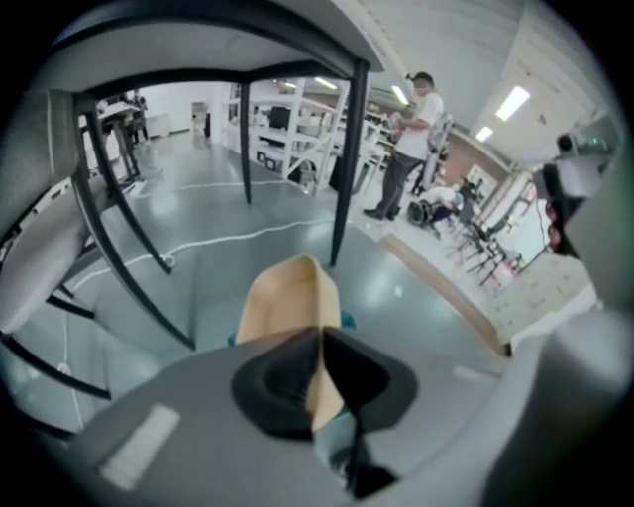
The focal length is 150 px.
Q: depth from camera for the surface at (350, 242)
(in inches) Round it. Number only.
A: 34
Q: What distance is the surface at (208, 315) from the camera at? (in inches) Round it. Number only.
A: 16
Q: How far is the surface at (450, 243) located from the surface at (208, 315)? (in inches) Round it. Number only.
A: 126
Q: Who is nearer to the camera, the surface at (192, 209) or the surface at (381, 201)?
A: surface at (192, 209)
